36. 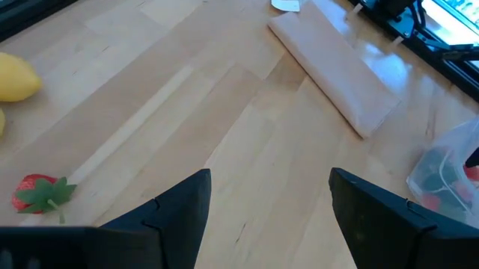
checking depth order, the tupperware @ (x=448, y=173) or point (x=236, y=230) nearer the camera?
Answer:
point (x=236, y=230)
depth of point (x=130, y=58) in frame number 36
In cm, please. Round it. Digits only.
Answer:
28
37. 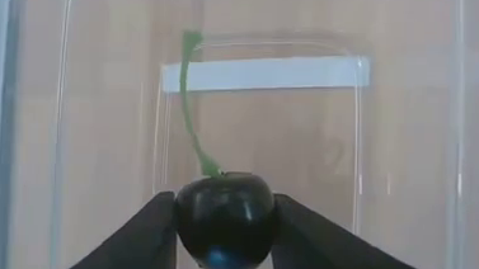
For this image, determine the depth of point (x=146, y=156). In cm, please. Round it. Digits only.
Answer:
18
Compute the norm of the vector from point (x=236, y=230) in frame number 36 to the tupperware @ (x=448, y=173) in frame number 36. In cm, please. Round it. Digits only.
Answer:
27
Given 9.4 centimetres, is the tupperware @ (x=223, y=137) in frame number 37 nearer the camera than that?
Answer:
No.
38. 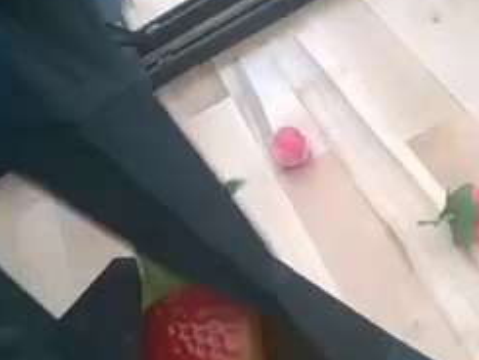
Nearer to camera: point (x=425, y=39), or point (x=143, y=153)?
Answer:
point (x=143, y=153)
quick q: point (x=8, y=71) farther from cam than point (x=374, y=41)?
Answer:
No.
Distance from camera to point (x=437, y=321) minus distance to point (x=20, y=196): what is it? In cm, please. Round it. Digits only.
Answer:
-19
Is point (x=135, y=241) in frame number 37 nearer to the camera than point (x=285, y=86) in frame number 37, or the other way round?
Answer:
point (x=135, y=241) in frame number 37
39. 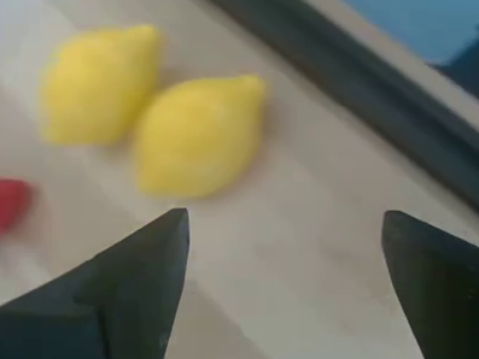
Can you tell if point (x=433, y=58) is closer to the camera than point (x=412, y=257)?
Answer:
No.
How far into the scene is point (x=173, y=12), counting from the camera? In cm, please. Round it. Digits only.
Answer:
19
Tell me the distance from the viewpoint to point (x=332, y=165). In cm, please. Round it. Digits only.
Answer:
17
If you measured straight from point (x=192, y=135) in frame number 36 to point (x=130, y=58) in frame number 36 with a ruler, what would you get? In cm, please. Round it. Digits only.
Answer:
12
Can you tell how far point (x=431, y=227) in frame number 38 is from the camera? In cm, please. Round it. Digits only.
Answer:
45
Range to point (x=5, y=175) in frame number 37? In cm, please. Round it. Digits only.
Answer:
19
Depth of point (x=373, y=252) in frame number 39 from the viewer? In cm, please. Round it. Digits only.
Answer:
16
